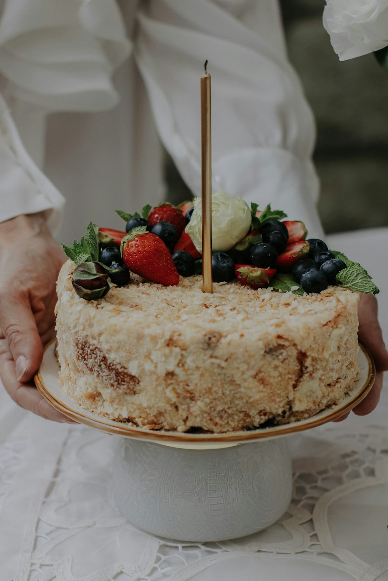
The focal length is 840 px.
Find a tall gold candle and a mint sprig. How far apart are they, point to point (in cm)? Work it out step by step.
Tall gold candle: at (206, 182), depth ≈ 51.3 cm
Mint sprig: at (355, 276), depth ≈ 52.7 cm
Gap in the image plane ≈ 11.0 cm
Depth gap = 52.7 - 51.3 = 1.4 cm
Straight-line distance = √(gap in the image plane² + depth gap²) = √(11.0² + 1.4²) = 11.1 cm
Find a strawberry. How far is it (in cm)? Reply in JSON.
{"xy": [149, 257], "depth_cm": 53.4}
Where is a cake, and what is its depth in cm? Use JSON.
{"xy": [200, 332], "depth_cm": 47.1}
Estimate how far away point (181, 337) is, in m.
0.47
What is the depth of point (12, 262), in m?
0.61
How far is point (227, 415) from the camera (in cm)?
48.1
